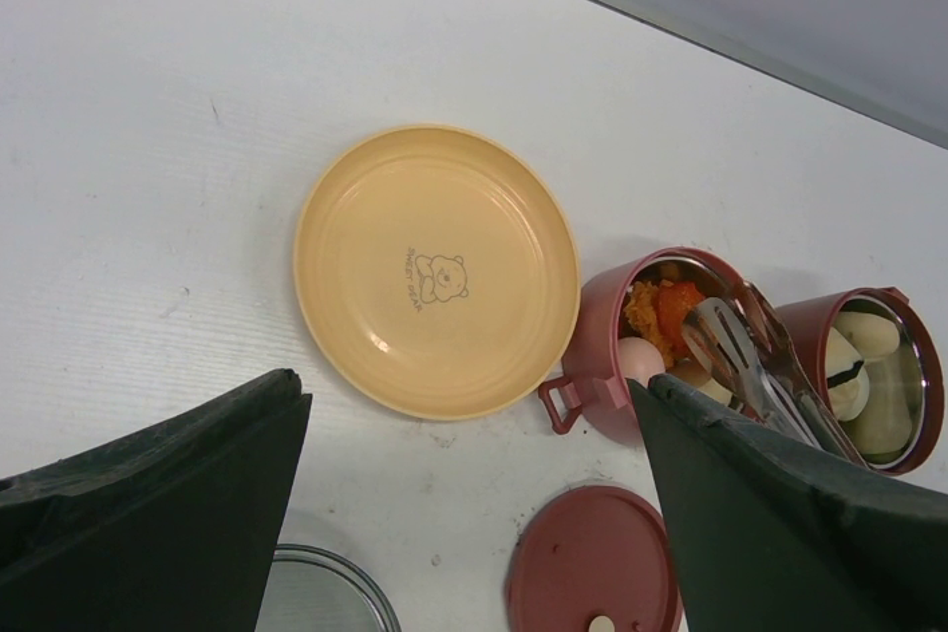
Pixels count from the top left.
If a spotlight sweeping sideways lit the translucent grey top lid near (323, 597) first and then the maroon lid near (592, 565), which way was it moving, left or right?
right
A vertical line sweeps across the photo from left to right. Which does it reach last, the translucent grey top lid near (323, 597) or the maroon lid near (592, 565)?
the maroon lid
Turn the image a quarter turn counterclockwise. Which of the white egg near (639, 356) or the maroon lid near (592, 565) would then be further left?
the white egg
Printing this photo line by line beginning at the top, would the translucent grey top lid near (323, 597) start printing earlier than the white egg near (639, 356)?
no
